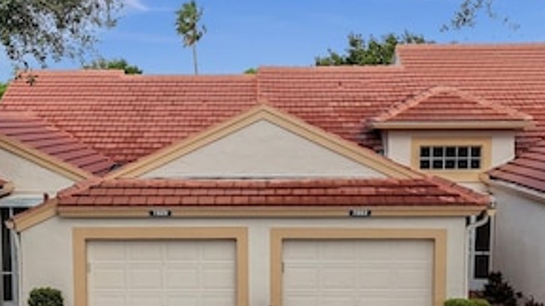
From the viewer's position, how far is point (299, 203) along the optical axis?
15371 mm

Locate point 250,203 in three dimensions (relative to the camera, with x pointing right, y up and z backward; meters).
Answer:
(-0.40, -0.92, -15.31)

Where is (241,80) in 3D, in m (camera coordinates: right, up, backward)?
(-0.99, 2.26, -26.45)

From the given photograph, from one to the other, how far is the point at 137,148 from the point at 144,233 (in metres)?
7.95

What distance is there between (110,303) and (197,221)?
2.26m

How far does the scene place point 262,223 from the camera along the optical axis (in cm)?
1548

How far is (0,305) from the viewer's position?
1839 cm

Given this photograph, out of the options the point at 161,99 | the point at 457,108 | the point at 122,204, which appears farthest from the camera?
the point at 161,99

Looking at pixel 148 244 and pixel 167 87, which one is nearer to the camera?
pixel 148 244

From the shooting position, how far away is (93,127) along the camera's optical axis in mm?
23748

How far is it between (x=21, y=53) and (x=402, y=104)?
11909mm

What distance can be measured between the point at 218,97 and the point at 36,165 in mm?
7466

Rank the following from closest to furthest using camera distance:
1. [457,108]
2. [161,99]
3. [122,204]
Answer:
[122,204]
[457,108]
[161,99]

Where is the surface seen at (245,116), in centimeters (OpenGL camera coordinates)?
(-53, 70, -1620)

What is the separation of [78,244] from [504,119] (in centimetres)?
1110

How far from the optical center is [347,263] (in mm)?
15604

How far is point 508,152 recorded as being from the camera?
70.3 feet

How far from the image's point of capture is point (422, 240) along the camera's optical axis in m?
15.6

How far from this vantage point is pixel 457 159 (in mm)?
21603

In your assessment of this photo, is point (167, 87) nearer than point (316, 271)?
No

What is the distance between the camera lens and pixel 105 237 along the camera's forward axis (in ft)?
50.3

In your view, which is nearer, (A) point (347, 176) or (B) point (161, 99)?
(A) point (347, 176)

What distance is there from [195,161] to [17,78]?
11.0 m
